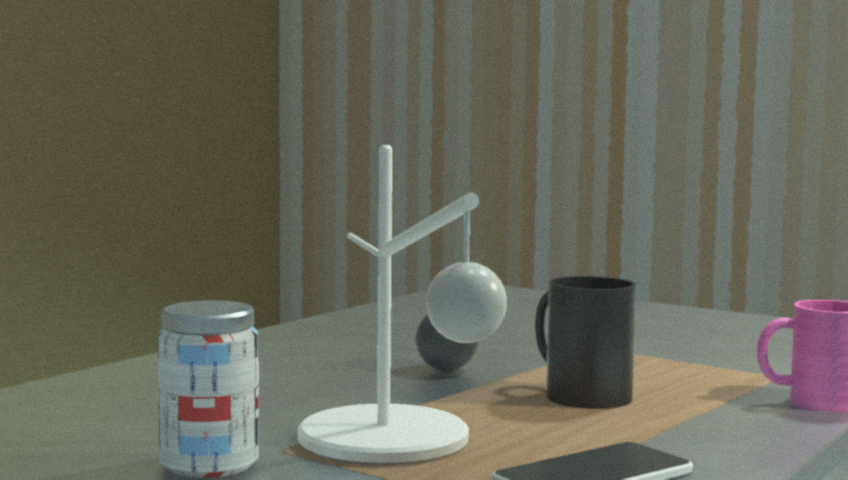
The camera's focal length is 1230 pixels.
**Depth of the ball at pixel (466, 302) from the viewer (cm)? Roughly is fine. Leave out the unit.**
84

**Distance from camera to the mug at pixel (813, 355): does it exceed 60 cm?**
Yes.

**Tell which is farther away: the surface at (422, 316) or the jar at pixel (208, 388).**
surface at (422, 316)

